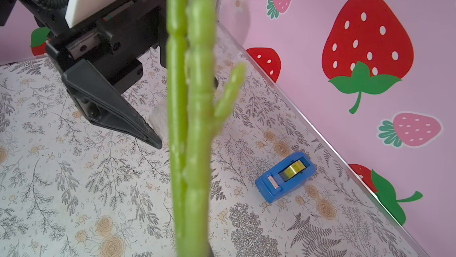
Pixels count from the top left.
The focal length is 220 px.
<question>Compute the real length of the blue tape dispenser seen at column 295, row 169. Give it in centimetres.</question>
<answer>~12.4cm</answer>
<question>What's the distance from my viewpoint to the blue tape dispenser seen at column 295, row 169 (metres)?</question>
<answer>~0.442m</answer>
